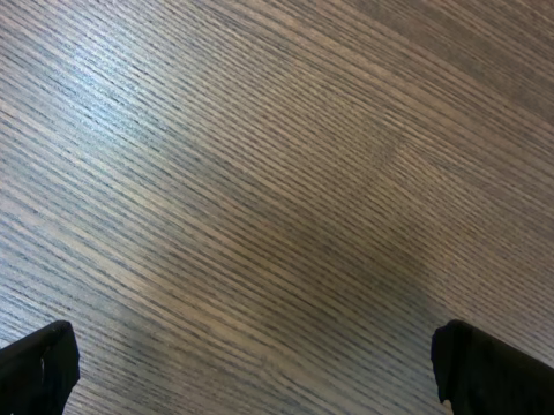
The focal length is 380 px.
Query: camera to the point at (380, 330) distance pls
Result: 14.1 cm
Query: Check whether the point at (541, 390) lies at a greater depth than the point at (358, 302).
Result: no
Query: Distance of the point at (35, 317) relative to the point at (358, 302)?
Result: 11.4 cm
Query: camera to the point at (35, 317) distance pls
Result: 12.4 cm
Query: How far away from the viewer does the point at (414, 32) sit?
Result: 14.1 cm
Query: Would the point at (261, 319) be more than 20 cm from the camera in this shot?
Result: no
